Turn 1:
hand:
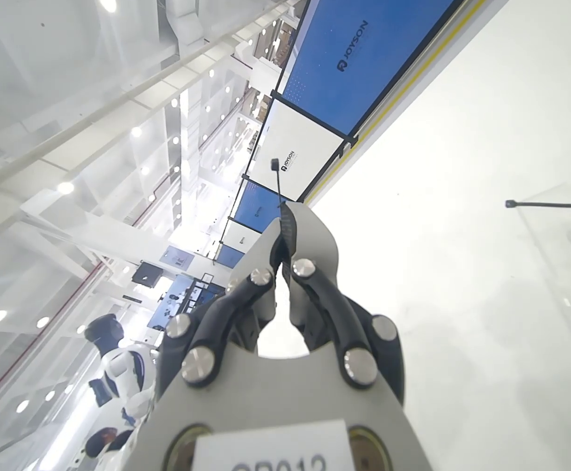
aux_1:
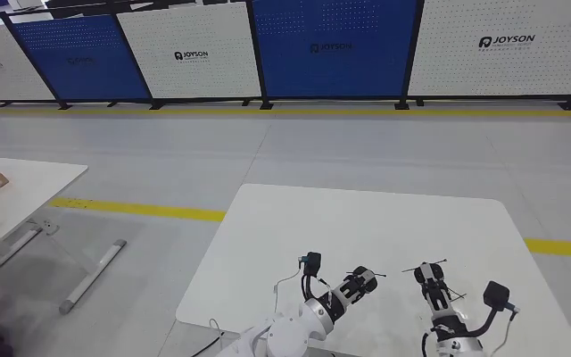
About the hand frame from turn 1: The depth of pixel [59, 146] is 2.7 m.
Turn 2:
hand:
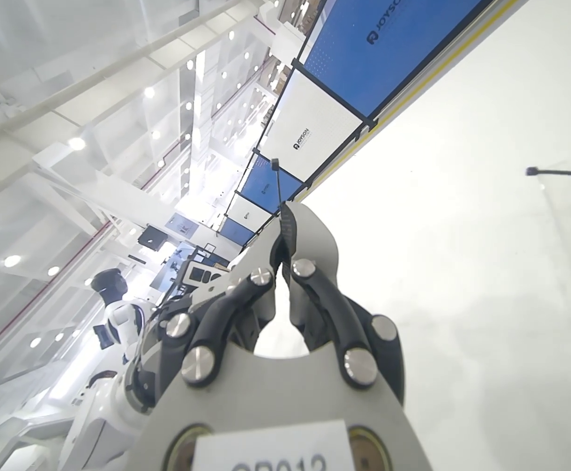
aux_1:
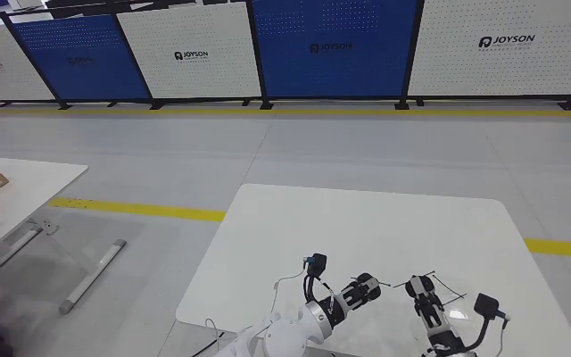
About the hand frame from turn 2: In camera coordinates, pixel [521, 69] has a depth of 0.2 m.
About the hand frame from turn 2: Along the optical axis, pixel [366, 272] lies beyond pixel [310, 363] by 0.2 m.
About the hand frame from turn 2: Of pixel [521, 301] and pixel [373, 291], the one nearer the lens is pixel [521, 301].
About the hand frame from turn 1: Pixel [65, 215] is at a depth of 3.0 m.
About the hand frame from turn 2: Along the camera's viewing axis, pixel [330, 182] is 0.6 m out.
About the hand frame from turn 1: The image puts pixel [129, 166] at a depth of 4.0 m.
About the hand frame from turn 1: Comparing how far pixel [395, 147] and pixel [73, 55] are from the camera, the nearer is pixel [395, 147].
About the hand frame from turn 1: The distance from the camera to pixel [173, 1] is 3.1 m.
